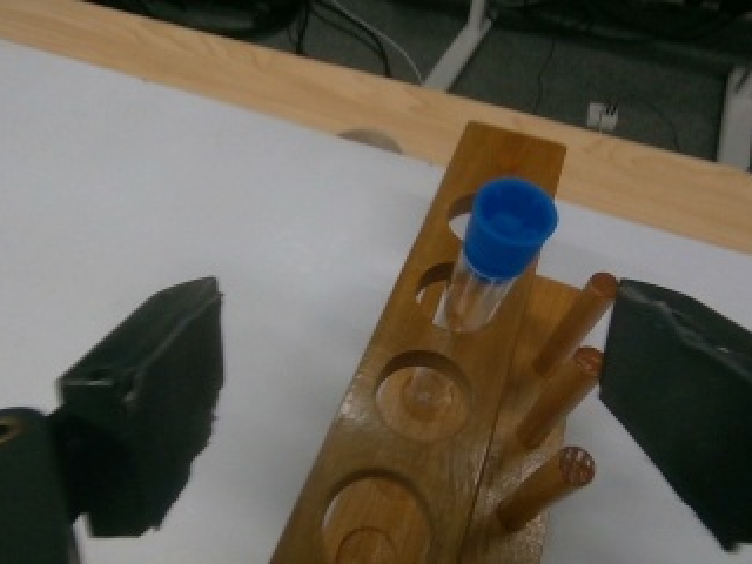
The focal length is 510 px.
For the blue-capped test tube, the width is 1.3cm.
